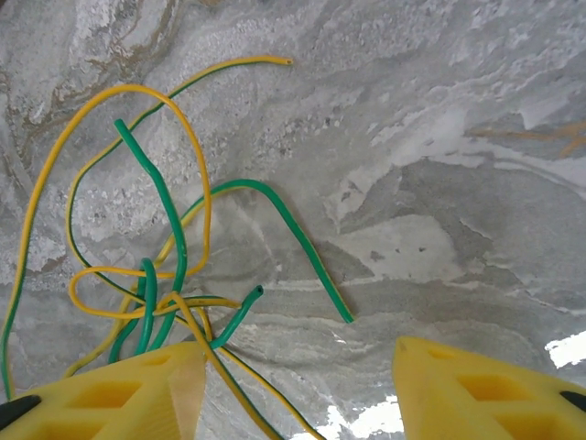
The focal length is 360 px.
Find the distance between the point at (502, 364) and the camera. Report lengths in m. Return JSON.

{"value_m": 0.074}

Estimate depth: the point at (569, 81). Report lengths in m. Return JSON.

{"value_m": 0.085}

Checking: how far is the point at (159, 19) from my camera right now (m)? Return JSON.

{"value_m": 0.126}

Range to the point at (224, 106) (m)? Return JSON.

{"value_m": 0.120}

